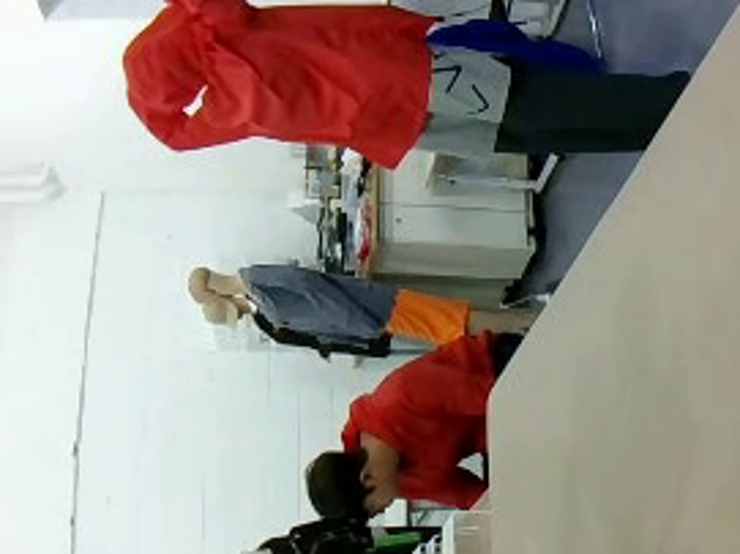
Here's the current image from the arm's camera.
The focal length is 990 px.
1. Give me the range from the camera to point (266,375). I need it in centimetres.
526.3
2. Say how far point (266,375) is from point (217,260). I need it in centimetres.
71.7
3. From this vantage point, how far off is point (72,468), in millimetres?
4805
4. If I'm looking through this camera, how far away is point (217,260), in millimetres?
5484
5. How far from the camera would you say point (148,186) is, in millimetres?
5570
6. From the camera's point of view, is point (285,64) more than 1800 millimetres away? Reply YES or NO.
YES
